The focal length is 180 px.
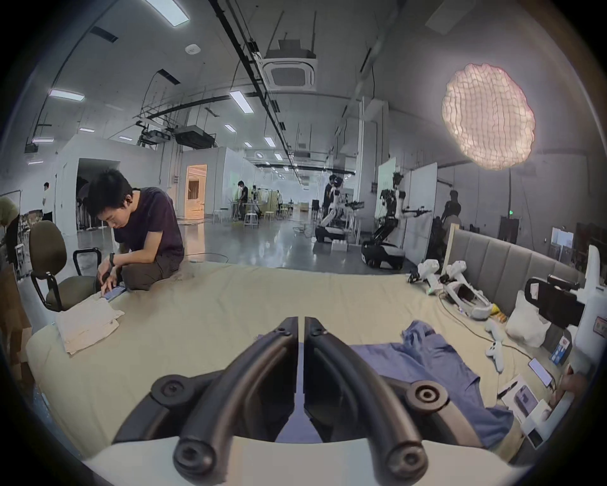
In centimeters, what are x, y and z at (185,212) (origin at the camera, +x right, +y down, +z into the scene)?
(-473.6, -124.2, 607.5)

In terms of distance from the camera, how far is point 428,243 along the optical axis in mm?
2391

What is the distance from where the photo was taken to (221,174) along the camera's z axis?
602.3 cm

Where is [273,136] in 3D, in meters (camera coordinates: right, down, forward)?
(-1.267, -4.412, 6.505)

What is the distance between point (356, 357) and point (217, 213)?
22.273ft

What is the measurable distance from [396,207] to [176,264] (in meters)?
2.744

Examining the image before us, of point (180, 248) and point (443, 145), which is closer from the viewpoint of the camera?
point (180, 248)

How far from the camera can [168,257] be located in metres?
0.775

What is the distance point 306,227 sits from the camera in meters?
5.637

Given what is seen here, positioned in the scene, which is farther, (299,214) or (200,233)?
(299,214)

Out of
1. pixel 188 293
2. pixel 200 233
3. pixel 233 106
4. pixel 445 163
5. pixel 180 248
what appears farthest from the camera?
pixel 445 163

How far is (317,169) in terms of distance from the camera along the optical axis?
676.0 cm

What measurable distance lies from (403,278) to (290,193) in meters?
6.408

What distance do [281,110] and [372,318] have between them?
7551mm

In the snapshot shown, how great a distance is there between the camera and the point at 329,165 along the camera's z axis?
6.907m

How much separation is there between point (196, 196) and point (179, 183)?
38.72 inches

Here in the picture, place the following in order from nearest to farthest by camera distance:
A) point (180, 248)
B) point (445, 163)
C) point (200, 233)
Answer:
point (180, 248) < point (200, 233) < point (445, 163)

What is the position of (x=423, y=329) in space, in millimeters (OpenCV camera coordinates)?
(403, 289, 471)

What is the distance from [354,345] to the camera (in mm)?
464

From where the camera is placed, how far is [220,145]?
6.273m

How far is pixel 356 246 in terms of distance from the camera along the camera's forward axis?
3.957 meters

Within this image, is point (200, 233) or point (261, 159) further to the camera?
point (261, 159)

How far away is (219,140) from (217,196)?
95.85 inches
